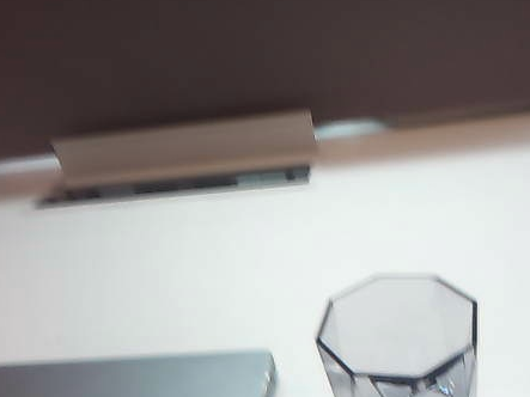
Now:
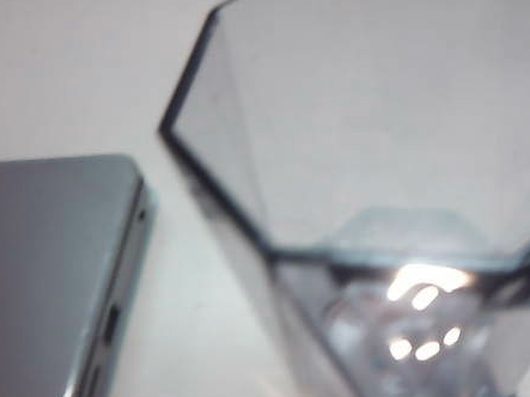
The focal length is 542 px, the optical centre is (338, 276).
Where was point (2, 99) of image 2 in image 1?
[190, 321]
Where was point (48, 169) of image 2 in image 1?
[227, 357]
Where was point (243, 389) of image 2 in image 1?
out of view
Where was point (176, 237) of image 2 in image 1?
[290, 393]
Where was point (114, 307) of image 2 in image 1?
out of view
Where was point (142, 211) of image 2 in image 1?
[274, 379]
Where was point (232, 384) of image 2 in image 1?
out of view
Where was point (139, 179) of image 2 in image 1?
[274, 362]
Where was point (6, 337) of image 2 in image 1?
out of view
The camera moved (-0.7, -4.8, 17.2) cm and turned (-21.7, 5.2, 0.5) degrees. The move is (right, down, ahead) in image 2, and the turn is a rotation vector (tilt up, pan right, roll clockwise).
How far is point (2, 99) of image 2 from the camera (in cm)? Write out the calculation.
Match in image 1: (190, 321)
Lens distortion: small
With the camera's turn undone = (190, 321) rotated by (21.7, -5.2, -0.5) degrees = (127, 110)
Shift in x = 127 − 2 = 125 px
Pixels from centre = 127 − 338 = -211 px
Depth = (focal length × move right − pixels from centre × move ahead) ÷ shift = (542 × (-0.7) − (-211) × 17.2) ÷ 125 = (-379.4 − (-3629.2)) ÷ 125 = 3249.8 ÷ 125 = 26.0 cm
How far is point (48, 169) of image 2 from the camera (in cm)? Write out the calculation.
Match in image 1: (227, 357)
Lens distortion: small
With the camera's turn undone = (227, 357) rotated by (21.7, -5.2, -0.5) degrees = (172, 149)
Shift in x = 172 − 48 = 124 px
Pixels from centre = 172 − 338 = -166 px
Depth = (focal length × move right − pixels from centre × move ahead) ÷ shift = (542 × (-0.7) − (-166) × 17.2) ÷ 124 = (-379.4 − (-2855.2)) ÷ 124 = 2475.8 ÷ 124 = 20.0 cm
